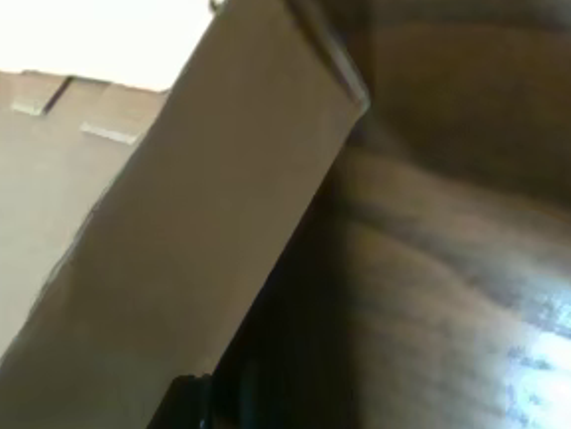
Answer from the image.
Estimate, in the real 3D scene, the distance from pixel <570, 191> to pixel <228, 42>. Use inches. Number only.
2
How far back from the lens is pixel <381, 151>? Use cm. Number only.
12
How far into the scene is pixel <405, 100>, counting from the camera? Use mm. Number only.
110
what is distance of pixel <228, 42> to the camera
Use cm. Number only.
9
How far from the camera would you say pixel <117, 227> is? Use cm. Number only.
8
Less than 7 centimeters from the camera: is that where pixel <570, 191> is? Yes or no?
no
